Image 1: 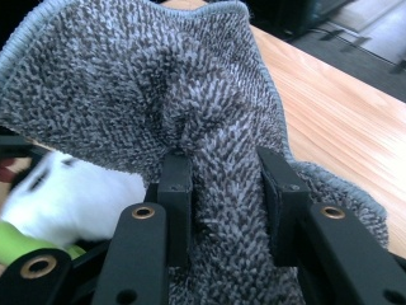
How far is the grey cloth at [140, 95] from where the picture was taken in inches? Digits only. 3.3
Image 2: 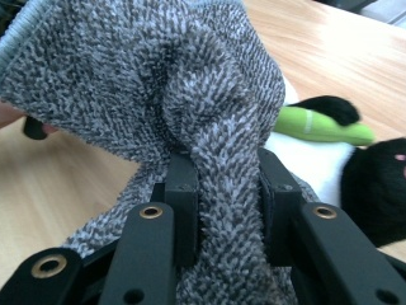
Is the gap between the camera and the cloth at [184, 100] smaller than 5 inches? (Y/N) Y
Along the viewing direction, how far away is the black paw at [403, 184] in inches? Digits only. 4.7
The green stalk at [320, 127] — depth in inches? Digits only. 5.9
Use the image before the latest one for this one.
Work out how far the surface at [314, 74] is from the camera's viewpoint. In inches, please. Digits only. 15.4
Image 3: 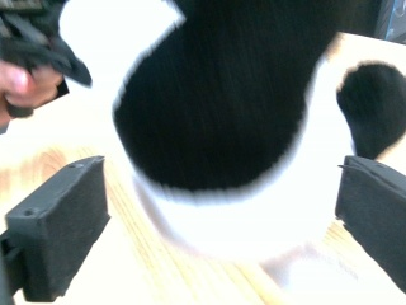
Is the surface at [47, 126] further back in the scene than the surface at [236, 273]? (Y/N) Y
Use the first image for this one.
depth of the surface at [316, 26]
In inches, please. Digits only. 60.5
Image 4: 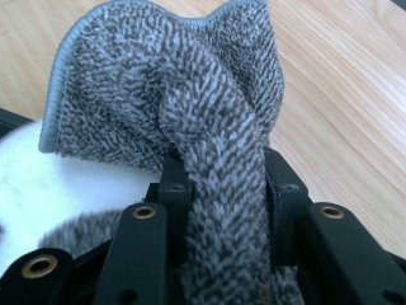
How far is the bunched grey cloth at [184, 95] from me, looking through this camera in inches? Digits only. 3.1
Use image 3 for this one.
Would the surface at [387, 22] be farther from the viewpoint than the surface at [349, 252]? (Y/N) Y
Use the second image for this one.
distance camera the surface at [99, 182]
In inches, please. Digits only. 10.6
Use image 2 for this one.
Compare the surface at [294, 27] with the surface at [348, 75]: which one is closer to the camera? surface at [348, 75]
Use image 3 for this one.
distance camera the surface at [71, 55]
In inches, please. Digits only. 6.9
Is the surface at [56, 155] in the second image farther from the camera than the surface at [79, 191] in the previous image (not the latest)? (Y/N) Y
